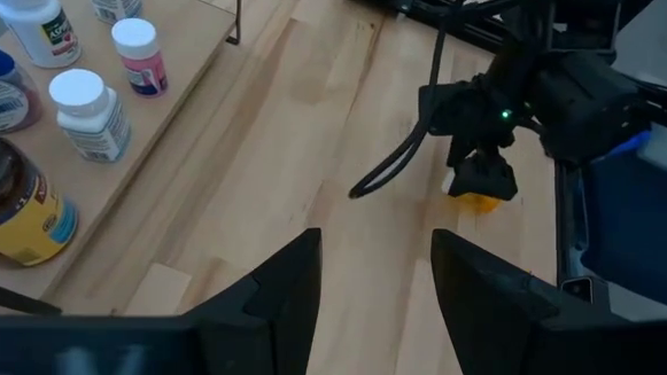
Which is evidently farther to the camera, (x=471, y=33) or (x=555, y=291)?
(x=471, y=33)

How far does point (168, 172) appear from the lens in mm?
433

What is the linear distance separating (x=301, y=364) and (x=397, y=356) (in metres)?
0.357

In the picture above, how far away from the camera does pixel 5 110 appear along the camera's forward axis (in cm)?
34.5

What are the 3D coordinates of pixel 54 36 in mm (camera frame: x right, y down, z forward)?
(-282, -153, 382)

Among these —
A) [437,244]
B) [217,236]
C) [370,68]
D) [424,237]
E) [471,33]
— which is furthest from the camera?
[471,33]

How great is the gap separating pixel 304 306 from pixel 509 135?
1.264 feet

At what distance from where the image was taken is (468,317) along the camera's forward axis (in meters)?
0.082

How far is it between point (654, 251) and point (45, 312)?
121.7 cm

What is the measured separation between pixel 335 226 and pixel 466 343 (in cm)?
36.5

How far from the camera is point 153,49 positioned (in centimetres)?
37.1

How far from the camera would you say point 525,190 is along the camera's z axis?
0.542 meters

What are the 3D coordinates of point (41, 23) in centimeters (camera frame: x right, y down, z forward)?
(-28.2, -15.9, 36.6)

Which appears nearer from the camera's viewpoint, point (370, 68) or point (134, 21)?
point (134, 21)

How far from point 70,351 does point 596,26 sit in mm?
395

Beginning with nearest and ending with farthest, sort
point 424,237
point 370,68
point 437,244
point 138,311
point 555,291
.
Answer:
point 555,291, point 437,244, point 138,311, point 424,237, point 370,68

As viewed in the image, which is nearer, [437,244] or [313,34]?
[437,244]

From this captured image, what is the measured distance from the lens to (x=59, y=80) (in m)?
0.313

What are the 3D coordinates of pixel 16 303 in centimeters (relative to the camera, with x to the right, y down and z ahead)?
(-23.8, 8.7, 28.8)

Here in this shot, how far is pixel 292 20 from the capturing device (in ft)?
1.953

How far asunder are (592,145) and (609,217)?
80.0 centimetres

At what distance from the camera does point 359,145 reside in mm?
510

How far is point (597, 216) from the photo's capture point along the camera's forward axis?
0.935m
